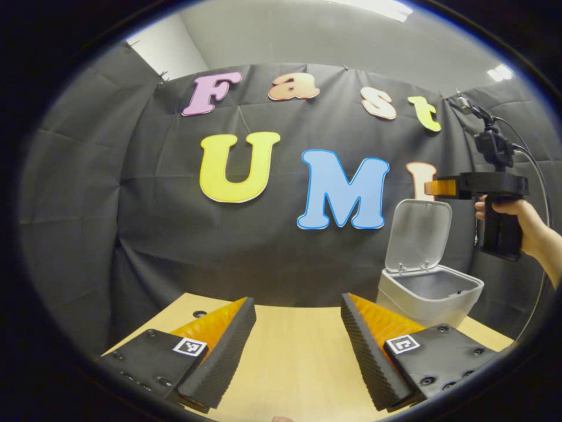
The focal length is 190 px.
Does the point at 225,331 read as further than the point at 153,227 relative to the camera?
No

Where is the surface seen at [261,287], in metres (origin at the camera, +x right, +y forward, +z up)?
(-0.067, 0.564, -0.282)

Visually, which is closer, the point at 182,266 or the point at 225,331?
the point at 225,331

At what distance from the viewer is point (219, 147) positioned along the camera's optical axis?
0.561 m

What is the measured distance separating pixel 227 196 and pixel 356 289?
548mm

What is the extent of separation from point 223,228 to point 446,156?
89.4 centimetres

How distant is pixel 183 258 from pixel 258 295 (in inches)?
11.65

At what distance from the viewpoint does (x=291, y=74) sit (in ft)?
1.807

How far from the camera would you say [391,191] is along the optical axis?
523mm

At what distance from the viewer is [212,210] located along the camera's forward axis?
1.859 feet

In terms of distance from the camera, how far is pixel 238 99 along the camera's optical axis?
563 mm

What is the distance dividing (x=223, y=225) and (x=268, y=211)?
150mm

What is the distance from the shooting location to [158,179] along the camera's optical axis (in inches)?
22.67

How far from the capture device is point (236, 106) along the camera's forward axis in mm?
562

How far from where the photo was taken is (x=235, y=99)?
1.848ft

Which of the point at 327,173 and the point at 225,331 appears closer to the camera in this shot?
the point at 225,331

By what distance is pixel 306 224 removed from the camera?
53.6cm

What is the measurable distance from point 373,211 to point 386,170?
158 mm

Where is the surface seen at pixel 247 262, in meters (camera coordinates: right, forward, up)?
(-0.106, 0.563, -0.182)

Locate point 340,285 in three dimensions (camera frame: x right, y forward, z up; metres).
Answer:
(0.192, 0.549, -0.276)

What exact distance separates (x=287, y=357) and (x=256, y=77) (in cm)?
103.6
